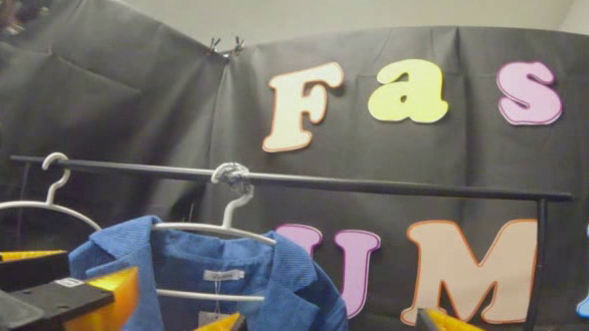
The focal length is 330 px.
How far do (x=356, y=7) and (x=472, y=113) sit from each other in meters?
1.26

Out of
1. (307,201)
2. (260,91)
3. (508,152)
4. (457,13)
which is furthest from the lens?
(457,13)

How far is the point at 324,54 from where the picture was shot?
1092 mm

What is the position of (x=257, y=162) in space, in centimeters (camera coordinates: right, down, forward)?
(-11.9, -1.0, 103.0)

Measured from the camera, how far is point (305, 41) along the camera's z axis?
1162mm

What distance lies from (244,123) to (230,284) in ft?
2.63

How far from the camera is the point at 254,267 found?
0.42 meters

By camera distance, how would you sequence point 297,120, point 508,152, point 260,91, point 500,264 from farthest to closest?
point 260,91 → point 297,120 → point 508,152 → point 500,264

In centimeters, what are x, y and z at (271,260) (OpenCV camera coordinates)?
(-3.4, 15.1, 43.3)

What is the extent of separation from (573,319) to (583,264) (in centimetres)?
16.7

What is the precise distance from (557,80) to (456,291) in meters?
0.77

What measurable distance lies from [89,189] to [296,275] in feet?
2.34

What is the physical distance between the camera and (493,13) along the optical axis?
1.43 metres

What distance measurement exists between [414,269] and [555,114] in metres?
0.64

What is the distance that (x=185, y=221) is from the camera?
1.04m

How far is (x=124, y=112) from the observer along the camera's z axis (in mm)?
860

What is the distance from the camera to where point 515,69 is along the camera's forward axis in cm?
76.9

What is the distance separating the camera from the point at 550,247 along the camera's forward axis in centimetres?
57.9

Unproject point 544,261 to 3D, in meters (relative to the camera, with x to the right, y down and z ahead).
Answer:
(0.380, 0.163, 0.361)

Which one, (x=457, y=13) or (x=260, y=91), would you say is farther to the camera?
(x=457, y=13)

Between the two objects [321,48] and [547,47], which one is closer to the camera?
[547,47]

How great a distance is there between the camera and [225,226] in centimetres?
38.9

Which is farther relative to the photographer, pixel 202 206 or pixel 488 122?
pixel 202 206
